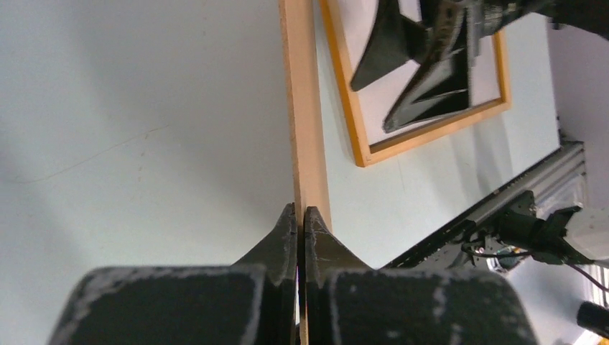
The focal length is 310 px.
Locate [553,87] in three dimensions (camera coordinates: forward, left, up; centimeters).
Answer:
(63.3, -51.1, 17.7)

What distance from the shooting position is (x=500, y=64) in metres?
0.537

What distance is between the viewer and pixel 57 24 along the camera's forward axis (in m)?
0.284

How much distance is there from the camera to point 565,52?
2.141 feet

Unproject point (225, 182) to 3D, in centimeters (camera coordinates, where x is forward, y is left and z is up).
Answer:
(36.7, 9.7, -1.2)

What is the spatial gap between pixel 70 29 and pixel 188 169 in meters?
0.169

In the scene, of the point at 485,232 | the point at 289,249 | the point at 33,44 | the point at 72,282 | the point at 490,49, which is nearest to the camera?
the point at 289,249

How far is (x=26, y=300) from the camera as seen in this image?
29.7cm

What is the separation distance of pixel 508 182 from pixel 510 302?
0.691 meters

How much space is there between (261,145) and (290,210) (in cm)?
25.9

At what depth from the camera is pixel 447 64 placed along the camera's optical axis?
0.257 metres

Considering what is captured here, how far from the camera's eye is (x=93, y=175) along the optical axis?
30.9 centimetres

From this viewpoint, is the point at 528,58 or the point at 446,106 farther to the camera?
the point at 528,58

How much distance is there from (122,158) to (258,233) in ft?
0.573

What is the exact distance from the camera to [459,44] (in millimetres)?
245

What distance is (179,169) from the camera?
34.3cm

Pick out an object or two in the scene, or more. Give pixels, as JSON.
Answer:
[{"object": "board", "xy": [305, 108]}]
